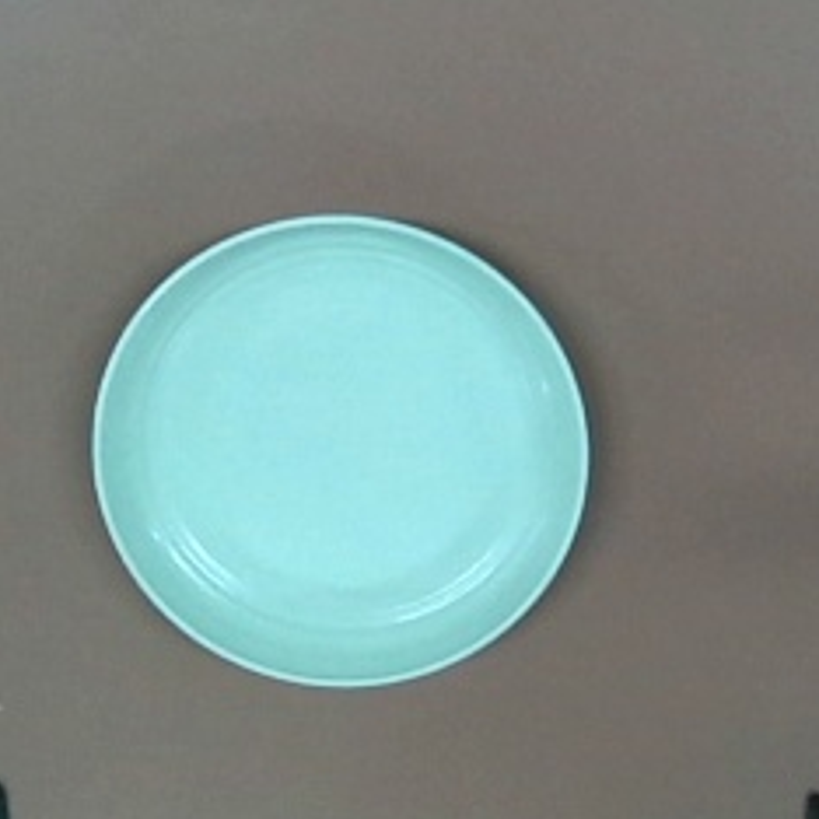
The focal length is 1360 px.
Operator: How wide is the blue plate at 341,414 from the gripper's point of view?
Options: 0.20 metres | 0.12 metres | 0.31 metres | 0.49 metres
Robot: 0.20 metres
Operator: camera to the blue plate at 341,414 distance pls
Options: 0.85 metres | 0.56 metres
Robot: 0.56 metres
